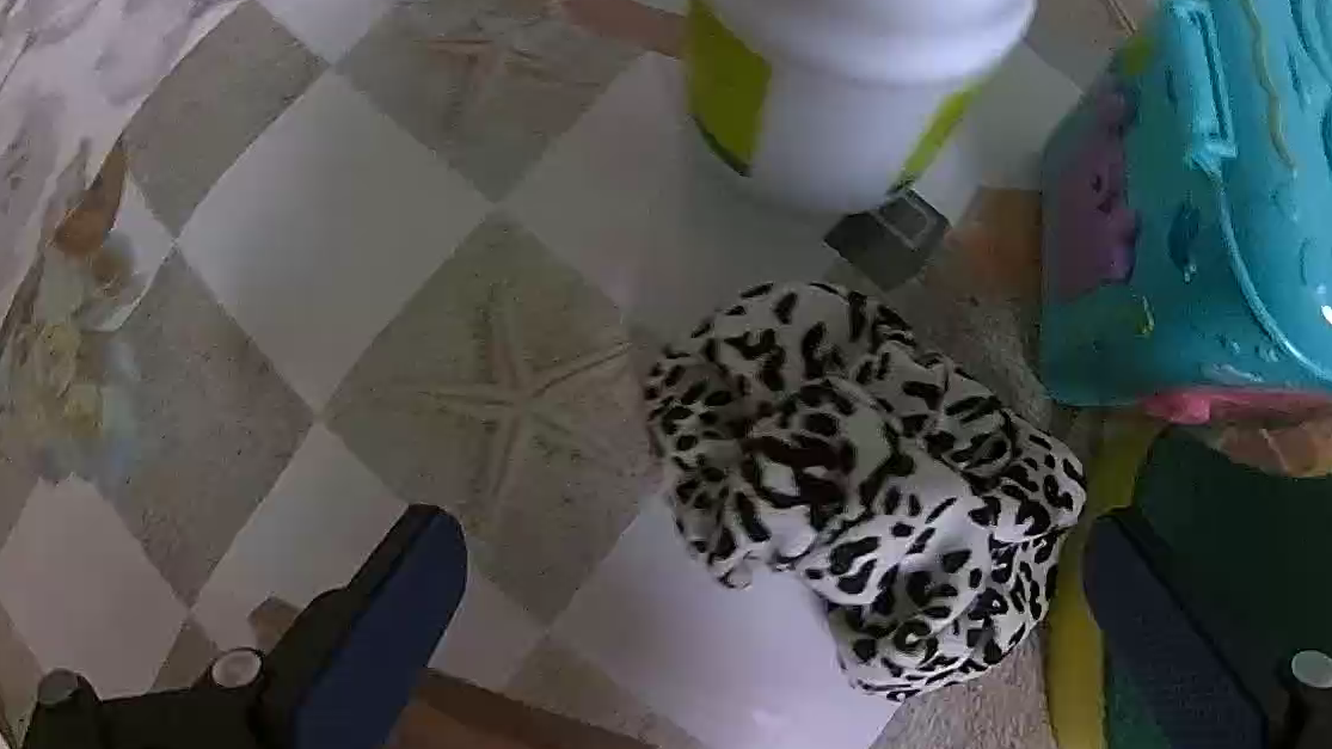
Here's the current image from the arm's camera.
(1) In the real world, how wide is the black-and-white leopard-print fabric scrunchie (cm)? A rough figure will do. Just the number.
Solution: 4
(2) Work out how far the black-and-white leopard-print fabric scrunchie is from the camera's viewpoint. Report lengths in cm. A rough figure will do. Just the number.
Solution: 11
